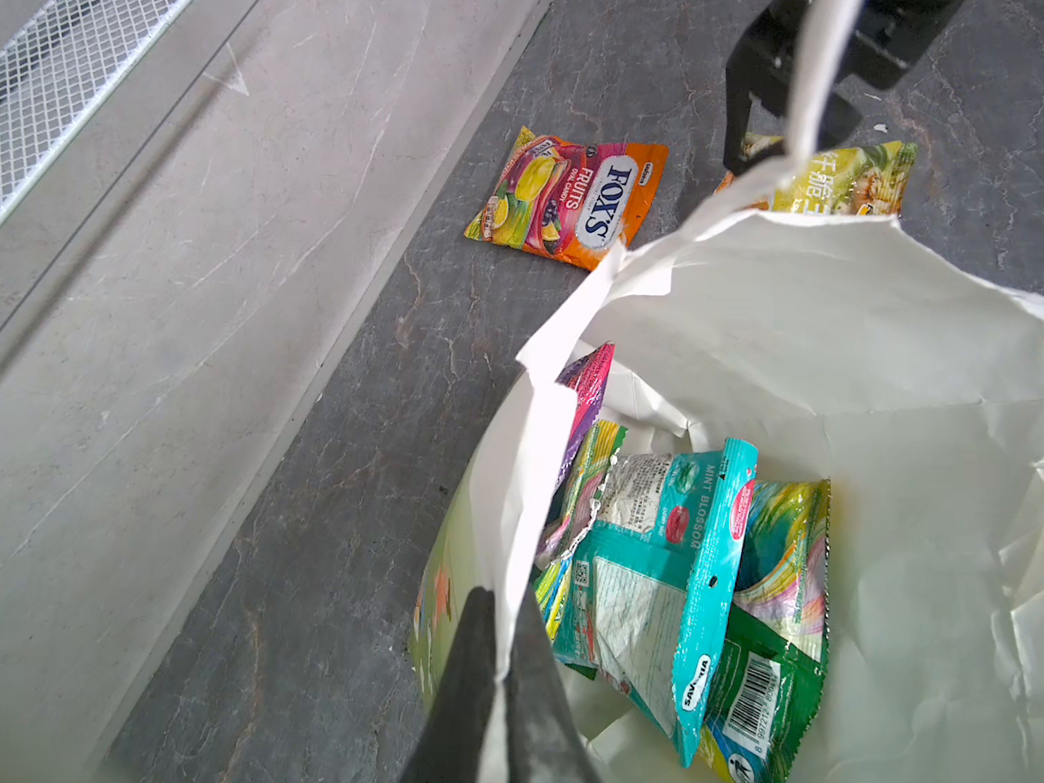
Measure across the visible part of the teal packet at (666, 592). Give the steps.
Actual size ≈ 7.5 cm
Edge pixels: (572, 571), (729, 607)
Size in pixels = √((729 - 572)² + (607 - 571)²) = 161 px
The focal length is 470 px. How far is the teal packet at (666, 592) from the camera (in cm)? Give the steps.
Distance from the camera = focal length · actual size / size in pixels = 470 · 7.5 / 161 = 21.9 cm
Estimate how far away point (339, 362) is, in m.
0.490
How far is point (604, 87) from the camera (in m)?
0.514
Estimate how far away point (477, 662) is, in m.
0.072
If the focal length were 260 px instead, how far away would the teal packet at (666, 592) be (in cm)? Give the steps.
Distance from the camera = focal length · actual size / size in pixels = 260 · 7.5 / 161 = 12.1 cm
